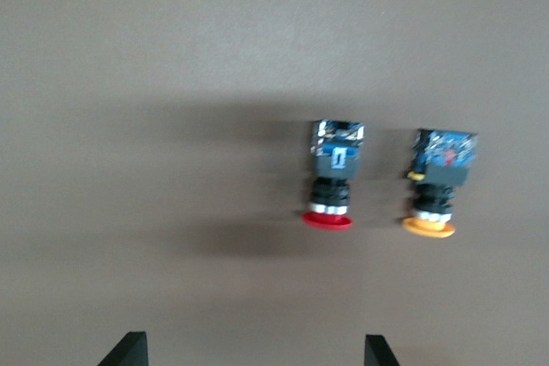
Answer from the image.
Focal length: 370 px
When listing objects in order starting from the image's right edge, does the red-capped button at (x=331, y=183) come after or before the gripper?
before
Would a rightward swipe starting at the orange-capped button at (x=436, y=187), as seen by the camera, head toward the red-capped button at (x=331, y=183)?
no
